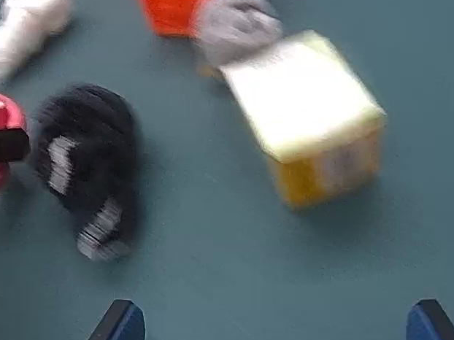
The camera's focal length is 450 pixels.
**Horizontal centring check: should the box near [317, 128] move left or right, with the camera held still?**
Left

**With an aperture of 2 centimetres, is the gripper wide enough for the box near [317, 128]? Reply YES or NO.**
NO

